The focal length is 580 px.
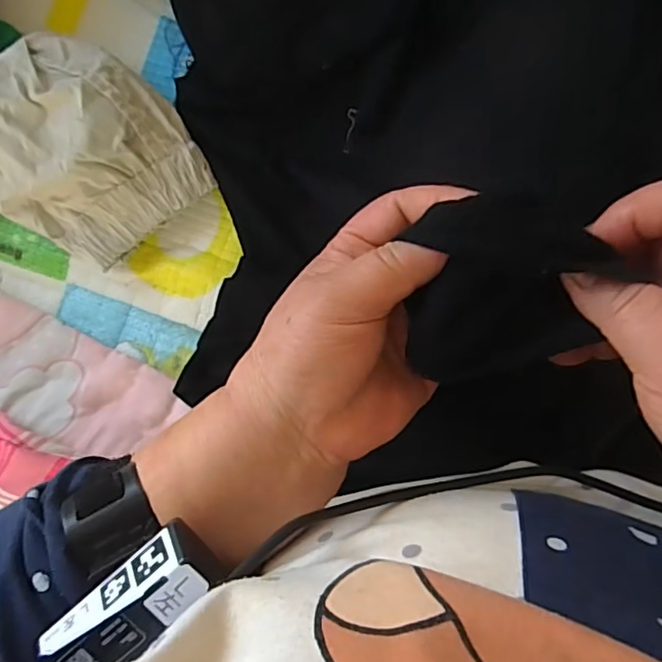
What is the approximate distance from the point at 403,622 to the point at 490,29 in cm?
41.2

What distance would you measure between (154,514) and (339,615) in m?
0.099

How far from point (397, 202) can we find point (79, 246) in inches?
14.65

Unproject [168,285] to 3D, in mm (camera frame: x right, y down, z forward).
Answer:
(-153, -41, 550)

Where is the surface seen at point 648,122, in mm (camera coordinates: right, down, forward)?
(207, -135, 394)

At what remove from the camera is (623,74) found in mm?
396

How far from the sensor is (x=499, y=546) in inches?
8.63

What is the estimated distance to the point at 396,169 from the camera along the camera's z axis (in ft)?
1.574

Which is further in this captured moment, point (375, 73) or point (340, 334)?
point (375, 73)

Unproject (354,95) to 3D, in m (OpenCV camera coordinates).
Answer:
(0.019, -0.189, 0.490)

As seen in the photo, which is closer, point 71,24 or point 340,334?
point 340,334

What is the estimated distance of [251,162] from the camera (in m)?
0.527

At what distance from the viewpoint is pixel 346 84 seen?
0.490m

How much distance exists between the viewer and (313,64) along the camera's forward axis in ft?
1.627

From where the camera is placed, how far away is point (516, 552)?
8.49 inches

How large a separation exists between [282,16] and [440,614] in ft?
1.552

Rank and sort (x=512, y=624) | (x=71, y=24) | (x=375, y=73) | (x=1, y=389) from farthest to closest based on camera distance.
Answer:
(x=71, y=24) > (x=1, y=389) > (x=375, y=73) > (x=512, y=624)

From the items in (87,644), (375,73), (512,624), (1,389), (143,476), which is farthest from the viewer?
(1,389)

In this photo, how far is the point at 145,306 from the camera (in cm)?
55.6

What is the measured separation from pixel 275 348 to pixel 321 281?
0.033 metres

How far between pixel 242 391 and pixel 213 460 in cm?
3.1

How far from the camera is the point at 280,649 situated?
0.166 metres

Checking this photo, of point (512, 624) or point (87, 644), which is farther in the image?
point (87, 644)
